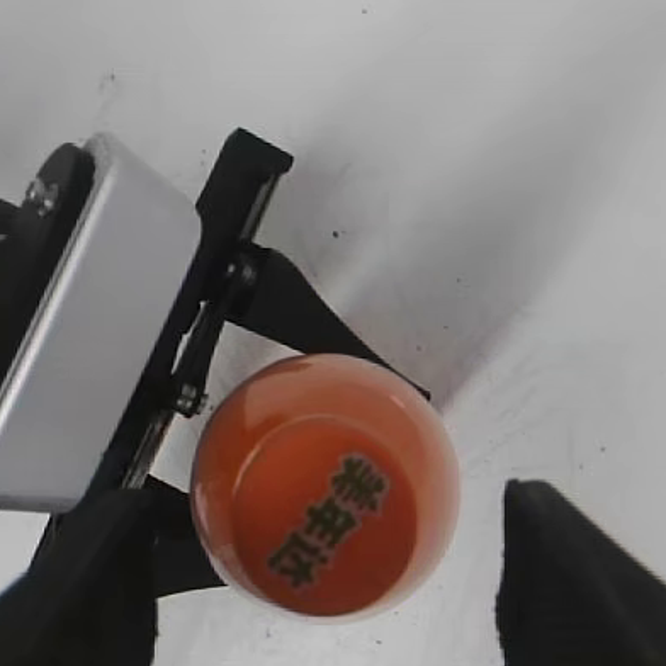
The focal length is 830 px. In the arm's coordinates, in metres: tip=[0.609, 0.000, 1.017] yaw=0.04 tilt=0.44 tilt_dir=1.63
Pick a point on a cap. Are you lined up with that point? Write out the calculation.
Cap: pixel (327, 510)
Spot straight below the gripper: (329, 528)
Gap right in the image ≈ -0.001 m
Gap up in the image ≈ 0.003 m
Image right, in the arm's axes = (cos(yaw), sin(yaw)) = (cos(0.04), sin(0.04)) = (0.999, 0.040)
Image up, in the arm's axes = (-sin(yaw), cos(yaw)) = (-0.040, 0.999)
Move = gap right × image right + gap up × image up = -0.001 × (0.999, 0.040) + 0.003 × (-0.040, 0.999) = (-0.001, 0.003) m
New position = tip + move = (0.609, 0.000) + (-0.001, 0.003) = (0.608, 0.003) m
Length of the move = √((-0.001)² + 0.003²) = 0.003 m
Lined up (within 0.02 m)? 0.003 < 0.02, so yes
